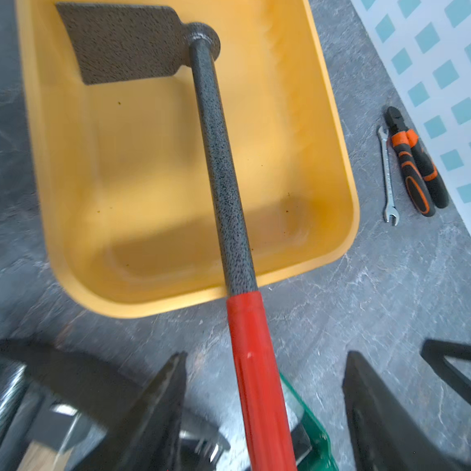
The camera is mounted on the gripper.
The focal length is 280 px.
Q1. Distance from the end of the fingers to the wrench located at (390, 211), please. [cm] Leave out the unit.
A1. 33.8

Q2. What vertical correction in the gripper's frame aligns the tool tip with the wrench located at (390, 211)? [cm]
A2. 7.5 down

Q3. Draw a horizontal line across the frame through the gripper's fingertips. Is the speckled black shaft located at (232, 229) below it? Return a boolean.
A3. False

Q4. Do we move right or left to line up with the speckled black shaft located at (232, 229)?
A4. left

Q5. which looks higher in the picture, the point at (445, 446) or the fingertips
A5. The fingertips

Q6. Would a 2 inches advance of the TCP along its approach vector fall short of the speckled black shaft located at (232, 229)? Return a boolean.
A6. True

